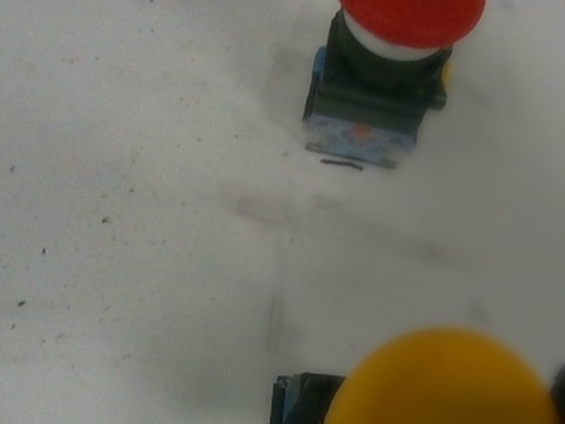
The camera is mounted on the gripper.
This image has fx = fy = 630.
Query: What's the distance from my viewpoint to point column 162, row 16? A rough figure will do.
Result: It's 228 mm away.
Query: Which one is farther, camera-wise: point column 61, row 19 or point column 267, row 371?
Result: Probably point column 61, row 19.
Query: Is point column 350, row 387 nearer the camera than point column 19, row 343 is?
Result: Yes
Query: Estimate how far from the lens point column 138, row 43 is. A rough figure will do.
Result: Around 224 mm.
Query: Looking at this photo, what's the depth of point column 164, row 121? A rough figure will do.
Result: Point column 164, row 121 sits about 215 mm away.
